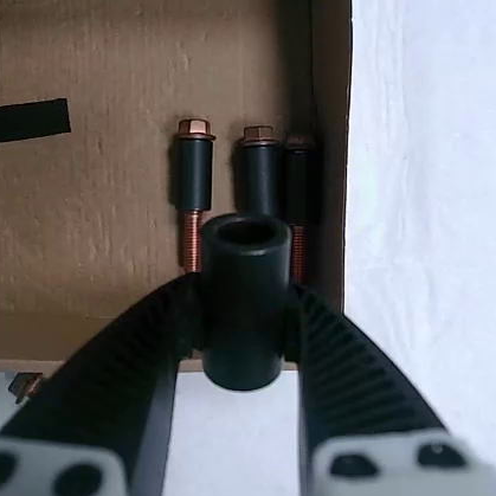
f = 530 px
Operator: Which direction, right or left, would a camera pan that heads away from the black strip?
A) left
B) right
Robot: B) right
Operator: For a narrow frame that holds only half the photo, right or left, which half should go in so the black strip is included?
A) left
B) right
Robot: A) left
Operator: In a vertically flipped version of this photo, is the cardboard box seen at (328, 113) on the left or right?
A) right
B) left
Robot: A) right
